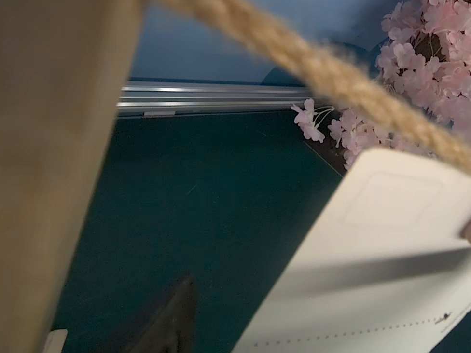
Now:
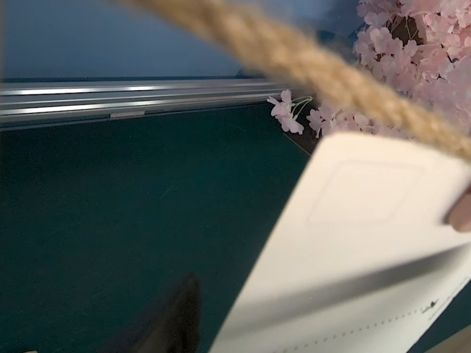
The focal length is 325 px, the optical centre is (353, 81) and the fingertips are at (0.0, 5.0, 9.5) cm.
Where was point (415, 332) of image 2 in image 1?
[426, 344]
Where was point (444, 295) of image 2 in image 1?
[457, 308]
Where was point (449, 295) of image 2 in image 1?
[462, 310]
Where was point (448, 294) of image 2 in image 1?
[461, 308]
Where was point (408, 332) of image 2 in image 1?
[420, 342]
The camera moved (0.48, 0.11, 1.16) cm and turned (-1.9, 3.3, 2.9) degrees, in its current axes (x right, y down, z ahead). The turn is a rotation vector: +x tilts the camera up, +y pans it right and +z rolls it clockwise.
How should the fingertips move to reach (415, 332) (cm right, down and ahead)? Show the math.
Same point in image 1: (426, 344)
Lens distortion: small, but non-square pixels can throw off triangulation
Estimated depth ~ 13.7 cm
Right of the camera ~ 2.6 cm
Down from the camera ~ 9.9 cm
From the fingertips = (right, down, depth) - fingertips = (2.6, 9.9, 13.7) - (0.0, 5.0, 9.5) = (2.6, 4.9, 4.2) cm
Is that point where the fingertips would close? no
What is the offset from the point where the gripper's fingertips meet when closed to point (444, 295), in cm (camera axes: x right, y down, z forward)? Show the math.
Same point in image 1: (457, 308)
Lens distortion: small, but non-square pixels can throw off triangulation
Estimated depth ~ 12.6 cm
Right of the camera ~ 3.5 cm
Down from the camera ~ 7.7 cm
From the fingertips = (right, down, depth) - fingertips = (3.5, 7.7, 12.6) - (0.0, 5.0, 9.5) = (3.5, 2.7, 3.1) cm
Is that point where the fingertips would close? no
